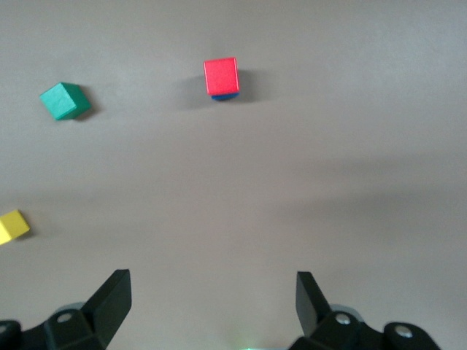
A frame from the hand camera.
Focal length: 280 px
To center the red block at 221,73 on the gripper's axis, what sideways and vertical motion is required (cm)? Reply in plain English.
In the tool frame, pointing the fingers straight at the red block at 221,73 calls for a shift of 1cm to the left and 18cm up.

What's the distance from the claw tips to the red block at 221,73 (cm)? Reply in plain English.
The distance separating the red block at 221,73 from the fingertips is 34cm.

